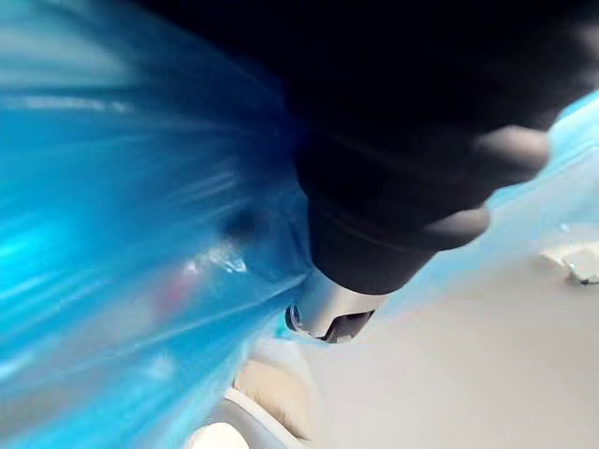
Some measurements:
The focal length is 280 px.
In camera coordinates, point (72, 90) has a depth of 3.8 inches.
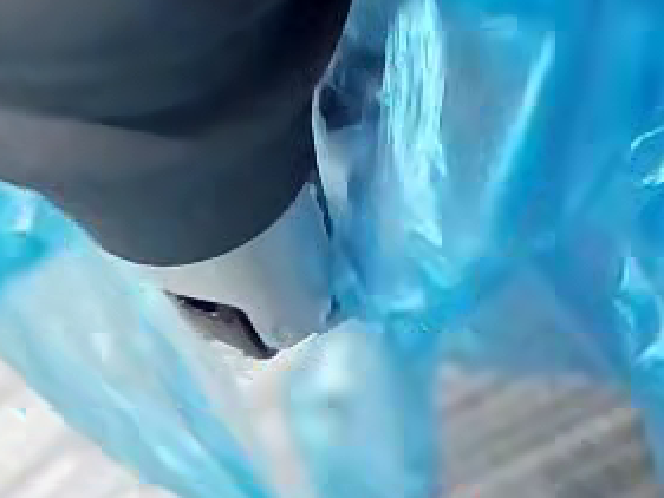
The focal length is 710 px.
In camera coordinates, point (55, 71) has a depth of 2.7 inches.
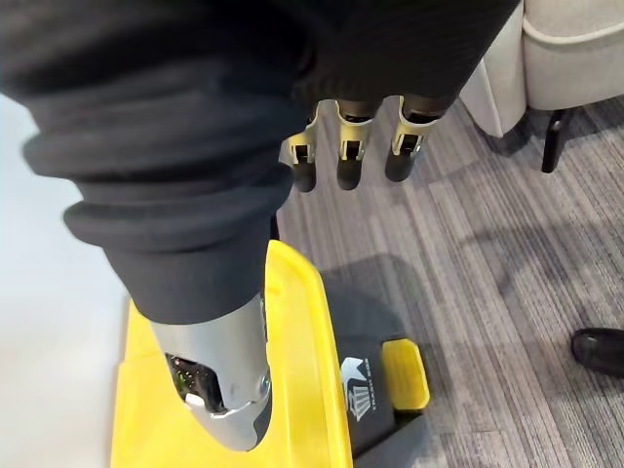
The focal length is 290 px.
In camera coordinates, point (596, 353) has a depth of 17.2 inches.
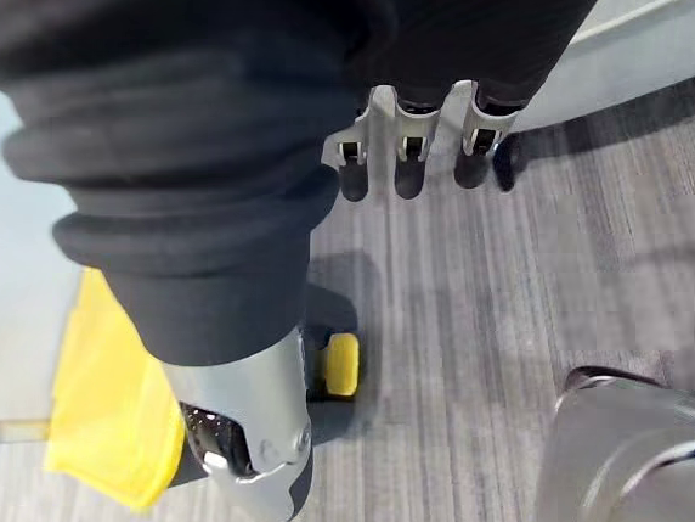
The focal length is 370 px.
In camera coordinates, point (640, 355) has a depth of 19.6 inches.
